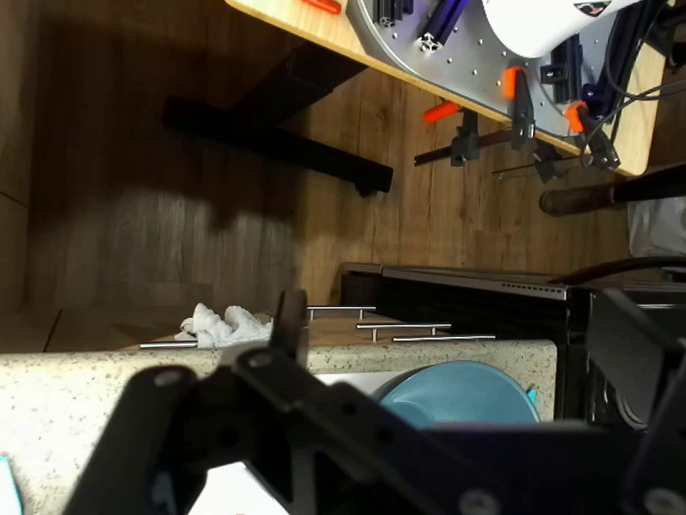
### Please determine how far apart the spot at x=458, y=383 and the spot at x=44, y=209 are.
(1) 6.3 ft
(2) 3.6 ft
2

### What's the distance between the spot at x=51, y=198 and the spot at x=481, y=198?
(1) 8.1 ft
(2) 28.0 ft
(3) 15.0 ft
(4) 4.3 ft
4

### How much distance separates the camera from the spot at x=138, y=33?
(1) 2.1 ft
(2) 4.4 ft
2

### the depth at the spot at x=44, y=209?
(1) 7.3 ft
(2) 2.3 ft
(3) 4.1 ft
3

